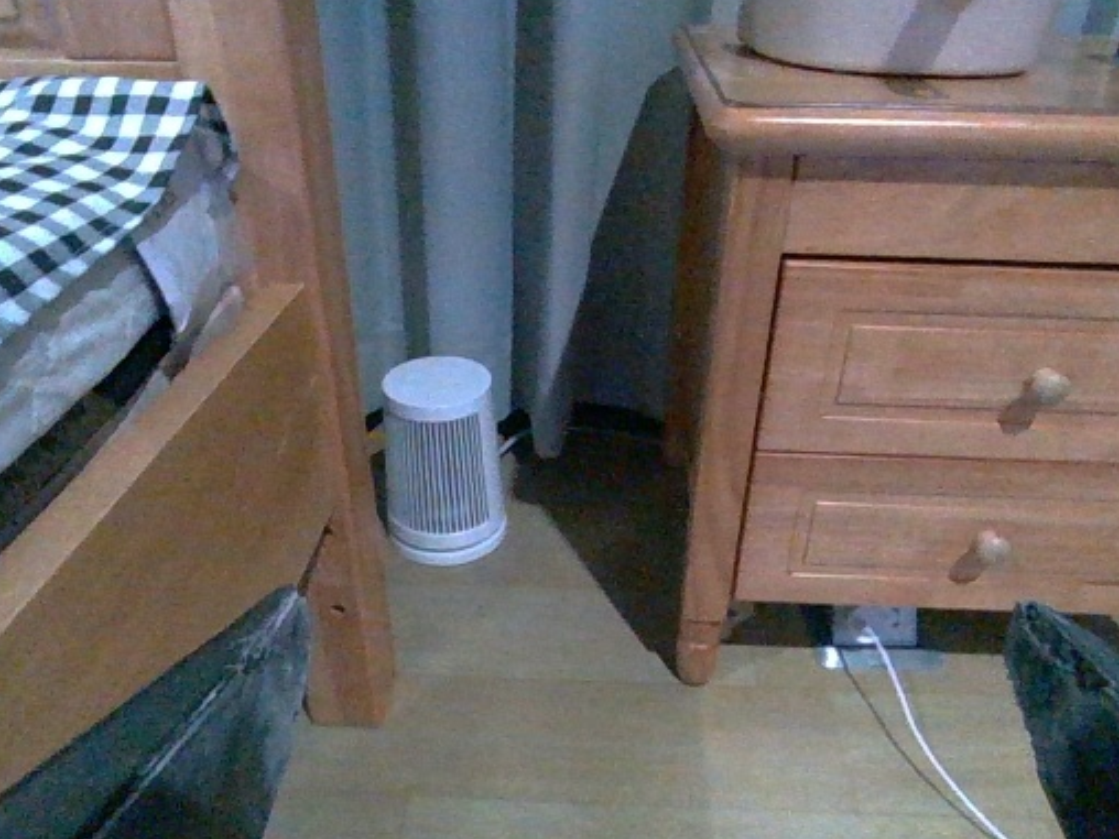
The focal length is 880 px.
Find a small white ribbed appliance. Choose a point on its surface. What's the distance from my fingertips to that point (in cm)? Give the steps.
Where the fingertips would meet: pixel (655, 625), depth ≈ 10.2 cm
Small white ribbed appliance: pixel (441, 459), depth ≈ 86.7 cm
Ahead = object depth - fingertip depth = 86.7 - 10.2 = 76.5 cm
Right of the fingertips ≈ -14.3 cm
Down from the fingertips ≈ -0.3 cm
Straight-line distance = √(ahead² + right² + down²) = √(76.5² + (-14.3)² + (-0.3)²) = 77.8 cm
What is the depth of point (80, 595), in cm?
30.6
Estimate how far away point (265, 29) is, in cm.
45.4
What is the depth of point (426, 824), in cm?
67.2
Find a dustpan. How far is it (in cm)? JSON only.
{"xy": [888, 23], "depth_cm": 59.2}
